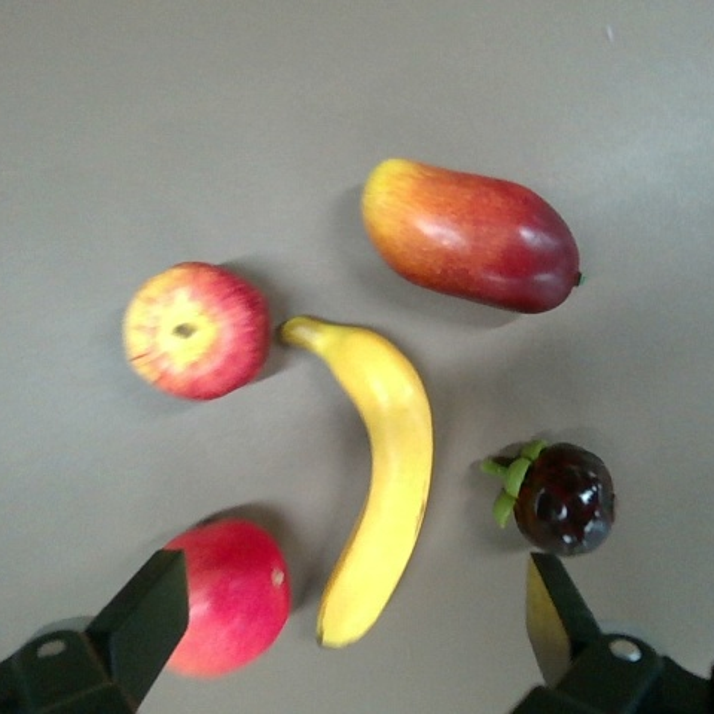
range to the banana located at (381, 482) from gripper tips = 0.151m
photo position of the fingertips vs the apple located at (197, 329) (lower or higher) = lower
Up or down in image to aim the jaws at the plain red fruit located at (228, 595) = down
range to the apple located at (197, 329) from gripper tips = 0.159m
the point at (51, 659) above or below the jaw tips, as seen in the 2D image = below
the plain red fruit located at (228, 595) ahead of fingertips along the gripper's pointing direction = 0.118m
